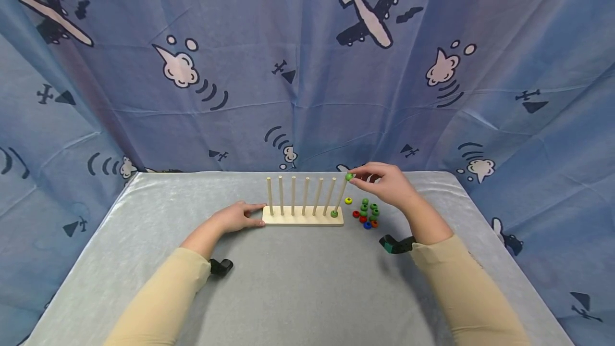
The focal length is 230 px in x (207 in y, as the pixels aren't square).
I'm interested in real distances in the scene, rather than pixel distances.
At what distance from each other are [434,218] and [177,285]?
16.72 inches

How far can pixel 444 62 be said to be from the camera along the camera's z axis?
0.519m

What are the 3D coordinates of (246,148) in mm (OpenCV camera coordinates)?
(-149, -79, 664)

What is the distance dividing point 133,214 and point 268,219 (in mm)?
354

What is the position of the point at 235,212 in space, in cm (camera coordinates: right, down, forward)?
(-14.2, 10.0, 52.9)

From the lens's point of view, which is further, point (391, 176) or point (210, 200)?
point (210, 200)

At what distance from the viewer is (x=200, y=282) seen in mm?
413

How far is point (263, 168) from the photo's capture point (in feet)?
2.374

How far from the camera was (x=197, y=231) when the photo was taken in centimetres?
45.9

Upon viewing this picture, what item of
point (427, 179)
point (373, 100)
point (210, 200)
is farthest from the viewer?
point (427, 179)

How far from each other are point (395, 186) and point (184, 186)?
22.47 inches

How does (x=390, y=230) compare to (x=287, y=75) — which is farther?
(x=390, y=230)

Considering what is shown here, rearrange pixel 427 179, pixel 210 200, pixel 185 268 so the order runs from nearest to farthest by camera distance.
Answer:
pixel 185 268, pixel 210 200, pixel 427 179

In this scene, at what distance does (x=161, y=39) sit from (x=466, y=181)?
89.4 cm

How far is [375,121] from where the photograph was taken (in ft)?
2.020

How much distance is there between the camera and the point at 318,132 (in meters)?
0.623

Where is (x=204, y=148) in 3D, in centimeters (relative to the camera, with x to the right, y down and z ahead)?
(-25.3, -7.6, 62.6)

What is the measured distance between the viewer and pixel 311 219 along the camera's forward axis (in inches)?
23.26

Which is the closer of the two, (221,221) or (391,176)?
(391,176)

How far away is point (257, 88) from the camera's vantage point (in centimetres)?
55.0

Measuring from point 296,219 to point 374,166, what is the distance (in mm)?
259

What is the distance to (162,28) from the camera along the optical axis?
0.427 meters

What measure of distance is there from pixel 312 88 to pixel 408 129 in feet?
1.028
